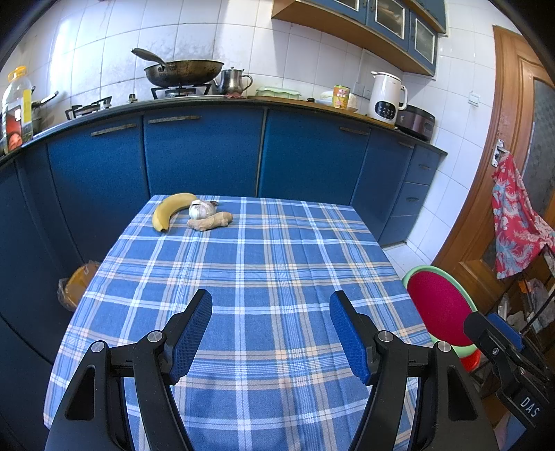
Range to point x=369, y=334? Tell me briefly. Looking through the camera, point x=369, y=334 is about 7.7 cm away.
Estimate the real-world distance between point x=226, y=274 and point x=416, y=130. Tell me briefly. The estimated distance from point x=416, y=130 to point x=226, y=274 is 140.7 cm.
Which is closer: point x=336, y=242, point x=226, y=274? Tell me briefly. Comparing point x=336, y=242 with point x=226, y=274, the nearer to the camera is point x=226, y=274.
